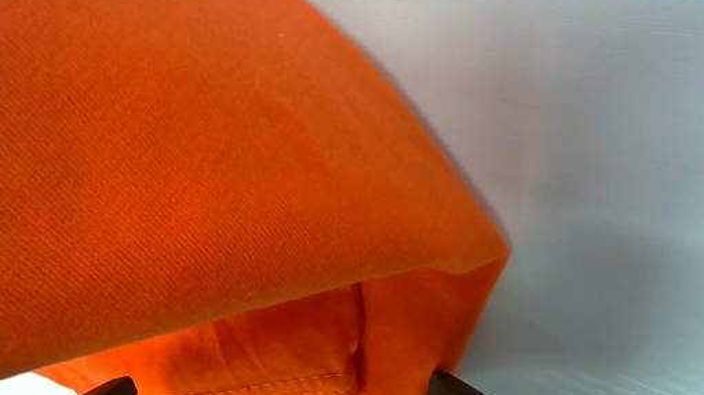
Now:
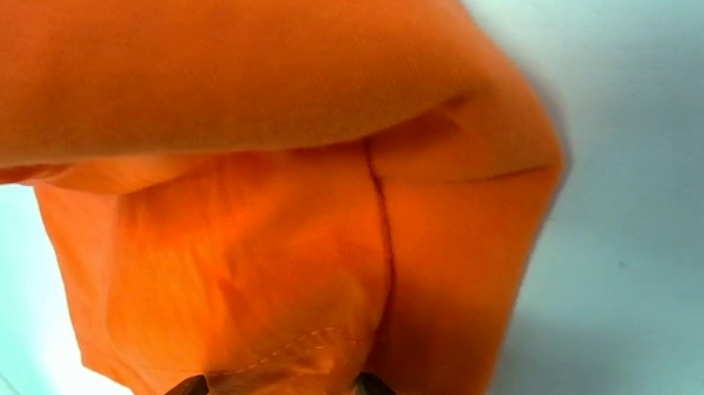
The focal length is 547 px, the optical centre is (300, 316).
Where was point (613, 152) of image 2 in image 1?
[543, 243]
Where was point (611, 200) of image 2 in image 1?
[539, 277]
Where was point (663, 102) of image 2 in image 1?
[580, 214]
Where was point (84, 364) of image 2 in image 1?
hidden
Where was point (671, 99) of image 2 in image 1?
[585, 213]
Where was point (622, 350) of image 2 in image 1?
[542, 384]
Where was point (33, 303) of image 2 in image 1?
out of view
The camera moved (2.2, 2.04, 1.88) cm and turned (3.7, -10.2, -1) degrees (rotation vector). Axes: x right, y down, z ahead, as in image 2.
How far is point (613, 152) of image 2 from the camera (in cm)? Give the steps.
In image 1: (543, 243)
Lens distortion: small
Corrected for the turn = (543, 243) rotated by (-3.7, 10.2, 1) degrees = (670, 279)
Parallax in y = 279 - 152 = 127 px
Pixels from centre = 279 - 316 = -37 px
Depth = (focal length * move down - pixels from centre * move ahead) / parallax = (547 * 2.04 - (-37) * 1.88) / 127 = (1115.88 - (-69.56)) / 127 = 1185.44 / 127 = 9.3 cm
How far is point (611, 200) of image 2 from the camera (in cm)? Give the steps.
In image 1: (539, 277)
Lens distortion: small
Corrected for the turn = (539, 277) rotated by (-3.7, 10.2, 1) degrees = (666, 316)
Parallax in y = 316 - 200 = 116 px
Pixels from centre = 316 - 316 = 0 px
Depth = (focal length * move down - pixels from centre * move ahead) / parallax = (547 * 2.04 - 0 * 1.88) / 116 = (1115.88 - 0) / 116 = 1115.88 / 116 = 9.6 cm
